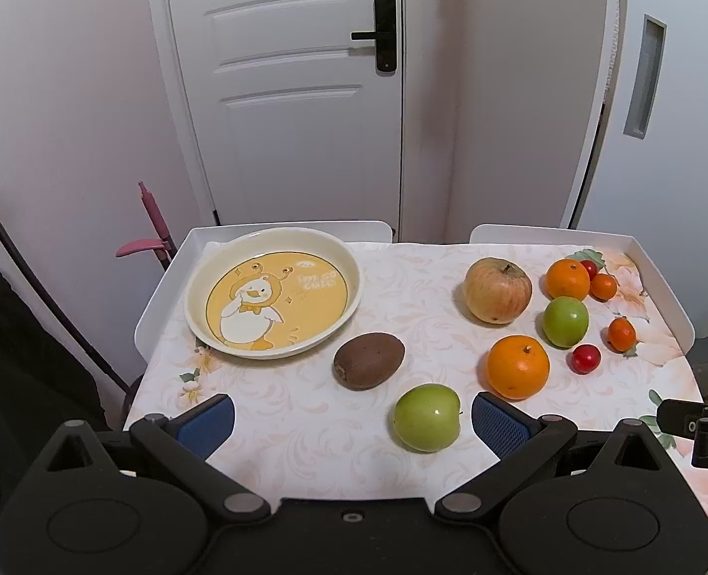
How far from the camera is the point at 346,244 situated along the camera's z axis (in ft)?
1.453

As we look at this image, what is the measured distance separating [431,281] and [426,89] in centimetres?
96.7

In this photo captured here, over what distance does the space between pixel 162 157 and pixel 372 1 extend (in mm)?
884

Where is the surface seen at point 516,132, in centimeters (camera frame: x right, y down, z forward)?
(34.7, -33.8, 69.2)

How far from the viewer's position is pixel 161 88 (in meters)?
1.050

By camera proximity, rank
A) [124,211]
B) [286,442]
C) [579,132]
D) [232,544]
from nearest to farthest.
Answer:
1. [232,544]
2. [286,442]
3. [579,132]
4. [124,211]

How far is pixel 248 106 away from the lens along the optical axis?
1.176 meters

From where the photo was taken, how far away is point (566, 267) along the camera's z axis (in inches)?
15.52

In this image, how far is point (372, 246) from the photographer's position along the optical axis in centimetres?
48.8

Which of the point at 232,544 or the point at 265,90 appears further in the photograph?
the point at 265,90

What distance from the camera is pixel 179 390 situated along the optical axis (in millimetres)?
334

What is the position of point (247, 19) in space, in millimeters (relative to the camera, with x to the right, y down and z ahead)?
(-347, -898, 951)

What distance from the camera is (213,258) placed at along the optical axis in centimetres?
43.8

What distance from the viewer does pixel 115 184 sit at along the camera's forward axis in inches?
35.08

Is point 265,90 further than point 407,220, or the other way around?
point 407,220

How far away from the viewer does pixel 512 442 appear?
10.7 centimetres

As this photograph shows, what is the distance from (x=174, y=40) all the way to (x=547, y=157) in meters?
1.230

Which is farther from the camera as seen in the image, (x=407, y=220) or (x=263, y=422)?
(x=407, y=220)

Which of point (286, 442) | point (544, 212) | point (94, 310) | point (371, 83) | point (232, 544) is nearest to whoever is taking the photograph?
point (232, 544)

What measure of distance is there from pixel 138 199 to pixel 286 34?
0.721m

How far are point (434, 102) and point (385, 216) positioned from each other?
0.518 m

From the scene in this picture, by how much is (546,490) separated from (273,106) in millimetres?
1353

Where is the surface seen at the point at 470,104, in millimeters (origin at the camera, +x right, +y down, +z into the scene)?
(357, -572, 1005)
